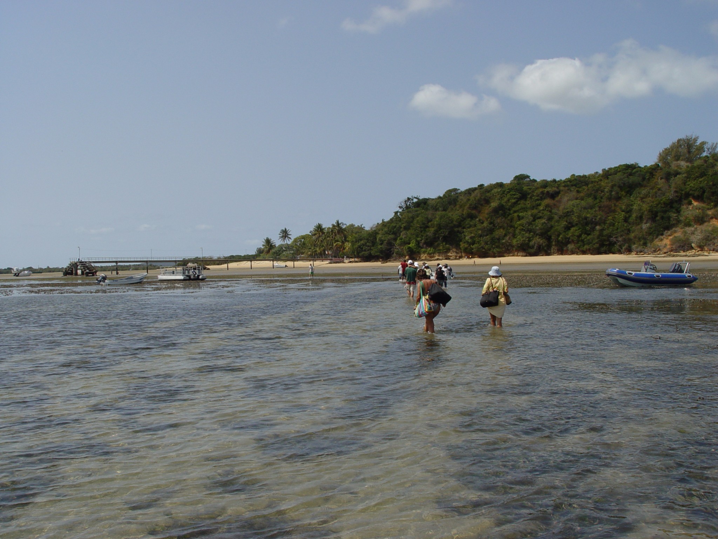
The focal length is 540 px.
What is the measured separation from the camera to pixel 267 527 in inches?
164

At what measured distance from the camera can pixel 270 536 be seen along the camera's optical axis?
402 centimetres

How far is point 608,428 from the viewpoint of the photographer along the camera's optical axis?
627cm

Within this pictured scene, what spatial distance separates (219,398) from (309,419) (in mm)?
1993

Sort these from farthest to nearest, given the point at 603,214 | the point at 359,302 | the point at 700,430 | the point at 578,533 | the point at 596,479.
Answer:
the point at 603,214, the point at 359,302, the point at 700,430, the point at 596,479, the point at 578,533

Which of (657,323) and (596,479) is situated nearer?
(596,479)

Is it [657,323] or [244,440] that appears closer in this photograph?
[244,440]

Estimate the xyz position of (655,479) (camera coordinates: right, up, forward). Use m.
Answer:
(2.67, -1.89, 4.86)

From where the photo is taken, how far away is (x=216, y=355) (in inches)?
483

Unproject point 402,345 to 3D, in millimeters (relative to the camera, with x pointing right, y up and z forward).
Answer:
(1025, -1782, 12664)

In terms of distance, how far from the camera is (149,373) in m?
10.4

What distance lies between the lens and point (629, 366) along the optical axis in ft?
31.8

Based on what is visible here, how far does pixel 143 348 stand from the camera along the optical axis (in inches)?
537

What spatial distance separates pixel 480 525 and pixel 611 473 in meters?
1.68

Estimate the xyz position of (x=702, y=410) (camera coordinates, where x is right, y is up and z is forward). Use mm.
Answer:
(4372, -1788, 6867)

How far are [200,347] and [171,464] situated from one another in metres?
8.47

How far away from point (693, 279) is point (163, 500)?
1172 inches

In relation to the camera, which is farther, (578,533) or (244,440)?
(244,440)

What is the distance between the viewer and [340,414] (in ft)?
23.5

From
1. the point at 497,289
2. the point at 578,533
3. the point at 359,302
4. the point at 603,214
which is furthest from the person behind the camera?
the point at 603,214

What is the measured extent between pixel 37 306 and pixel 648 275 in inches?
1299

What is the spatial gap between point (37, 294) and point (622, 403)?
151 ft

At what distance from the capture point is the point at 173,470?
5336mm
